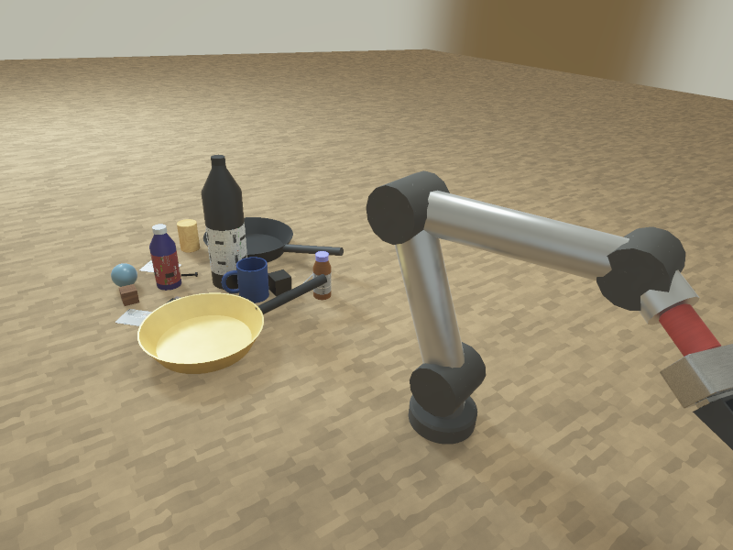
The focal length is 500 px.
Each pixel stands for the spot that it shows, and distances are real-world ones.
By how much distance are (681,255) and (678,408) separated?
394 mm

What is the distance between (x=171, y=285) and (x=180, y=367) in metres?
0.34

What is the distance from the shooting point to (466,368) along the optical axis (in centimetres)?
78.0

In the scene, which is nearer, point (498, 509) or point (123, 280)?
point (498, 509)

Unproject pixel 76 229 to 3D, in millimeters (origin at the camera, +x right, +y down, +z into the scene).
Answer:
(-842, -132, 1441)

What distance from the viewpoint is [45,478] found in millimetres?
724

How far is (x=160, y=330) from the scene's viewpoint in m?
1.02

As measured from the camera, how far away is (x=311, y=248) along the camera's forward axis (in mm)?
1274

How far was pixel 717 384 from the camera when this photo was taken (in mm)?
546

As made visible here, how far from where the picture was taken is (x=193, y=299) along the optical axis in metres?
1.08

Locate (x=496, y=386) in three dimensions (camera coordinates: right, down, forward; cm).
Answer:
(24.4, 21.0, 93.5)

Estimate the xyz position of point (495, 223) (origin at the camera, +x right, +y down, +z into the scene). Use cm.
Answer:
(17.6, -7.1, 67.9)

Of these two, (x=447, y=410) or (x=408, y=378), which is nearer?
(x=447, y=410)

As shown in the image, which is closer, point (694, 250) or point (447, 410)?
point (447, 410)

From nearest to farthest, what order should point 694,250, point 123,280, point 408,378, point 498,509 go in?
point 498,509 → point 408,378 → point 123,280 → point 694,250

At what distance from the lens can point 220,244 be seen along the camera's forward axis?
1.13 metres

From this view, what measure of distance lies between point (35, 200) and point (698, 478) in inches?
74.40

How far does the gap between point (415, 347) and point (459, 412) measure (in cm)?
23.1

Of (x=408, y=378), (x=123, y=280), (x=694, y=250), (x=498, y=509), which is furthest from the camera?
(x=694, y=250)

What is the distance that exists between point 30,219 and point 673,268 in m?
1.65

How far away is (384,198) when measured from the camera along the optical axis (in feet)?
2.29

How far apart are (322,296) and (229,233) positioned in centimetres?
25.5

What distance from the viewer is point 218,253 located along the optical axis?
114.4cm
